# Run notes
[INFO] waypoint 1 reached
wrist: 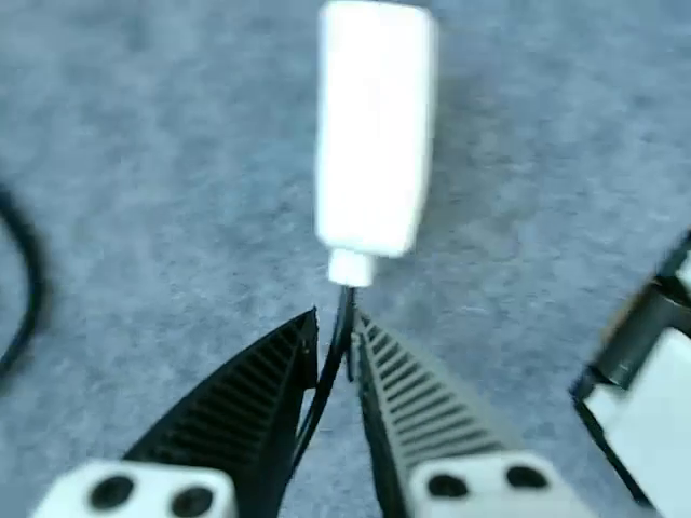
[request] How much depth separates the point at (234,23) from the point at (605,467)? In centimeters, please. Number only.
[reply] 8.0
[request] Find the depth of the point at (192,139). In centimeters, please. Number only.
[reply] 15.9
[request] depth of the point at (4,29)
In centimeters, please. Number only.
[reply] 14.2
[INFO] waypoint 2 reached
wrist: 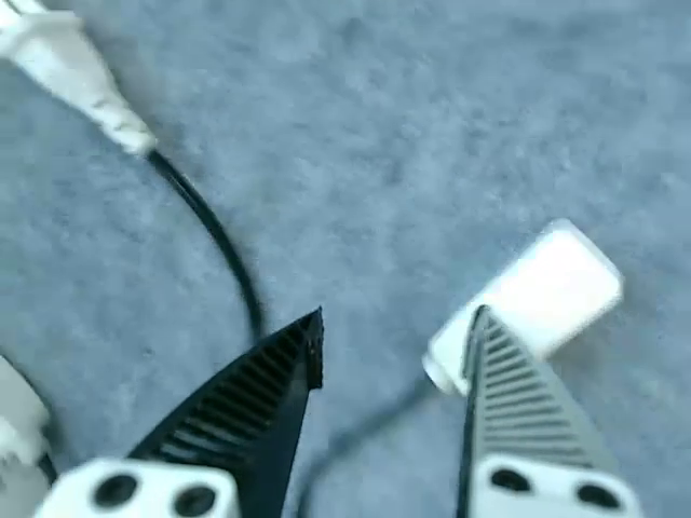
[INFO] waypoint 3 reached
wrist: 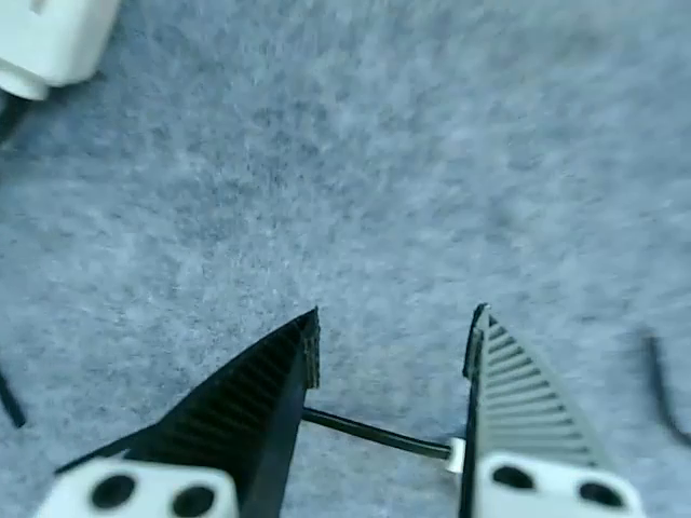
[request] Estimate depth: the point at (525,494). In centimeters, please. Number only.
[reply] 7.1
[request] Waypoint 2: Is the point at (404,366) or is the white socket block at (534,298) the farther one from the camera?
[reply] point at (404,366)
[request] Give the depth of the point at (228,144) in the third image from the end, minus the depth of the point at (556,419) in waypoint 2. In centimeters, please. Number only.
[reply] 7.1
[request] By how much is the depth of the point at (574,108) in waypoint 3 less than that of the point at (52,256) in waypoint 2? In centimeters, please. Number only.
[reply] 3.5
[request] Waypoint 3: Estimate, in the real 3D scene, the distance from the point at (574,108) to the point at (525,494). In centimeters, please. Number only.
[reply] 10.5
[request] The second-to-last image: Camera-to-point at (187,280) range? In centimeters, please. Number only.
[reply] 16.9
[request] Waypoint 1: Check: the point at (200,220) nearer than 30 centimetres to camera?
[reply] yes
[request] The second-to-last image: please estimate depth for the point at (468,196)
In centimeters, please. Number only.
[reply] 15.0
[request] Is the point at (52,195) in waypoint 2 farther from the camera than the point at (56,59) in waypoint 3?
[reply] yes
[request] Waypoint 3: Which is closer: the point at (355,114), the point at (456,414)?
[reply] point at (355,114)
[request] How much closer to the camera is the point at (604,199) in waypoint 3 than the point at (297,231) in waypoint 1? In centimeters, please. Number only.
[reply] 3.1
